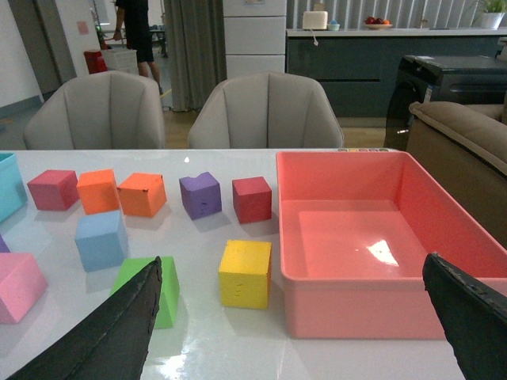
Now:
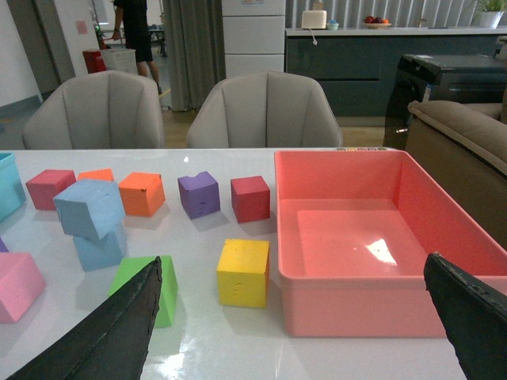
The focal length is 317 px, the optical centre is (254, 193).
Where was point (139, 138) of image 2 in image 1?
[141, 139]
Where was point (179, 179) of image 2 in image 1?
[180, 179]
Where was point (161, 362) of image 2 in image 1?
[162, 363]
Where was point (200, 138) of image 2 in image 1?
[201, 138]
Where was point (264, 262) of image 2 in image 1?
[267, 263]
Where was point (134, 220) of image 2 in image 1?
[135, 221]
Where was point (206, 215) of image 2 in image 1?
[207, 216]
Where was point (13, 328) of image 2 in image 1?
[14, 328]
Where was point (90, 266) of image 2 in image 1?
[92, 266]
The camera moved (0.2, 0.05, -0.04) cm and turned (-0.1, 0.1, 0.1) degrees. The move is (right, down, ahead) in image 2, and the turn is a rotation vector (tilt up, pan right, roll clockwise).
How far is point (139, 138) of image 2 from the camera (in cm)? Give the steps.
Same point in image 1: (141, 139)
Lens distortion: small
Without the rotation = (141, 139) rotated by (0.1, -0.1, -0.1) degrees = (140, 139)
Shift in x = 140 - 139 = 1 px, too small to triangulate
Depth by eye ~ 104.5 cm
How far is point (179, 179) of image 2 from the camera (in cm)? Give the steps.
Same point in image 1: (180, 179)
Lens distortion: small
Without the rotation = (180, 179) rotated by (0.1, -0.1, -0.1) degrees = (179, 179)
Shift in x = 179 - 179 = 0 px, too small to triangulate
Depth by eye ~ 58.8 cm
